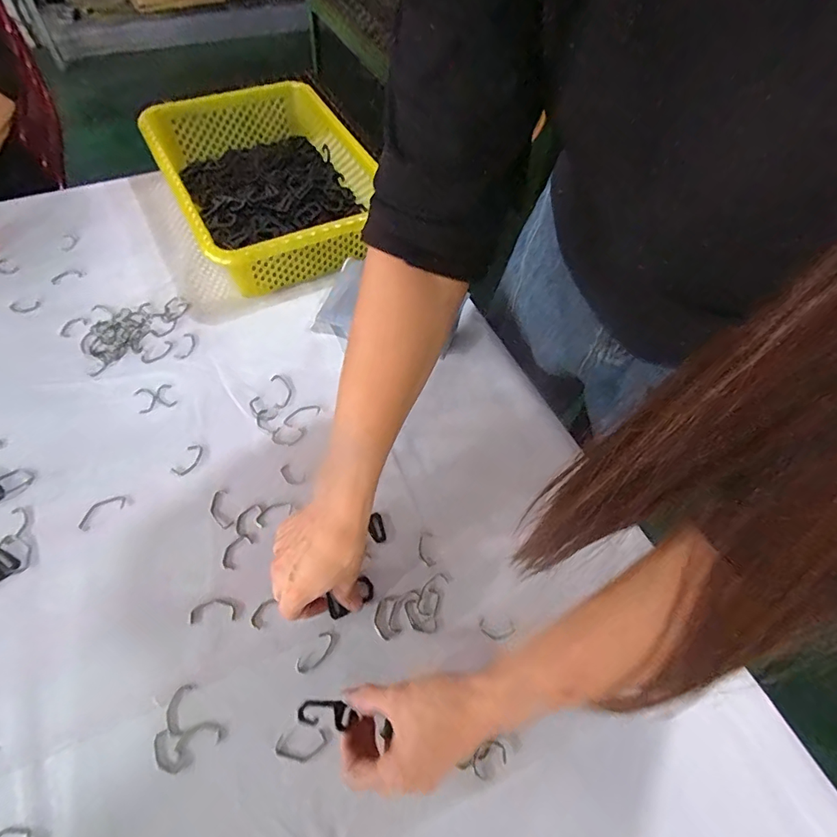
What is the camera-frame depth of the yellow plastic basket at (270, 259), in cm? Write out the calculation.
Edges: (230, 90), (323, 276)
Real size parallel to the image plane ≈ 29.6 cm
Apparent size = sqrt((323 - 230)^2 + (276 - 90)^2) = 208 px
Focal length ≈ 480 px
Depth = focal length * real size / apparent size = 480 * 29.6 / 208 = 68.3 cm
